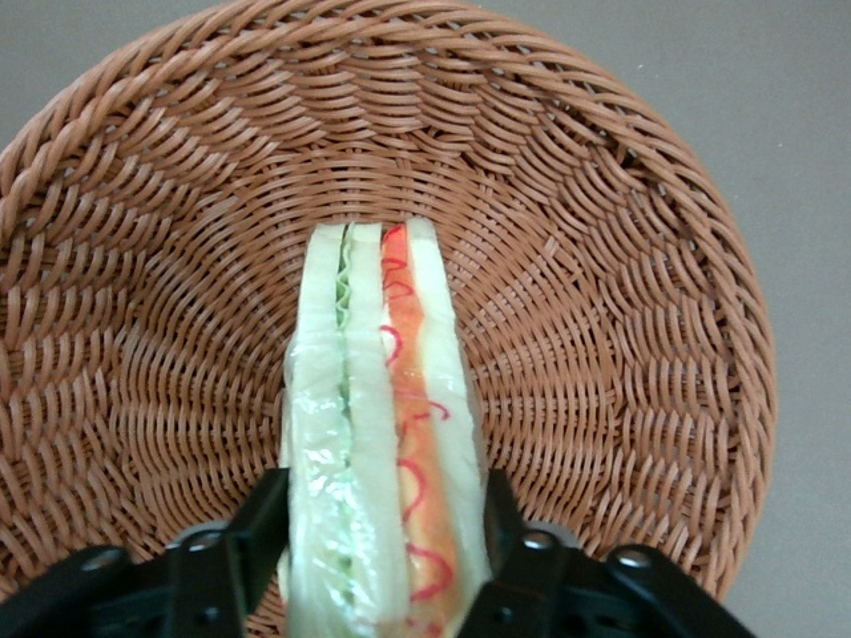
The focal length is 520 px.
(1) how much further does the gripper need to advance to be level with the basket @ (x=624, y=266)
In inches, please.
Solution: The along-axis distance from the fingertips to the basket @ (x=624, y=266) works out to 2.2 inches.
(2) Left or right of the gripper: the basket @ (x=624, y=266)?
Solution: Relative to my fingers, the basket @ (x=624, y=266) is on my right.
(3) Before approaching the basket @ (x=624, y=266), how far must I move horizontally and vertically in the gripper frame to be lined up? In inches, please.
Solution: Aligning the claw with the basket @ (x=624, y=266) in the gripper's own frame takes 3.6 inches to the right and 2.7 inches up.
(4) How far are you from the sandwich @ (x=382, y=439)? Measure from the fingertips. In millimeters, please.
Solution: From the fingertips, the distance to the sandwich @ (x=382, y=439) comes to 36 millimeters.
